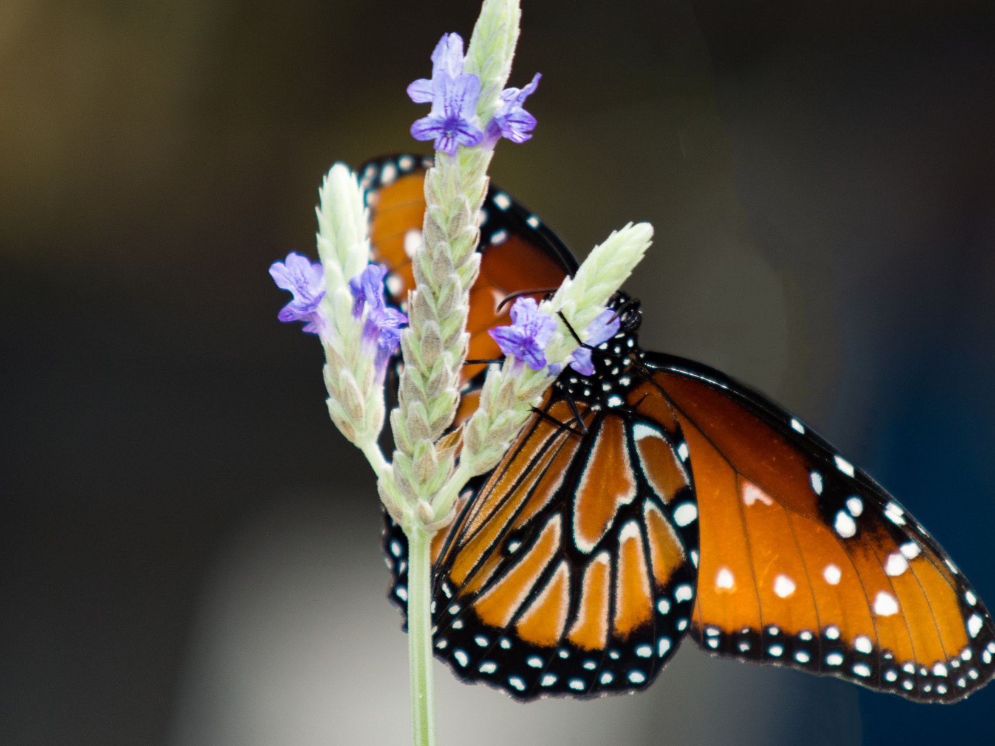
Work out how long the queen butterfly is. Measure in millimetres. Digits only. 72
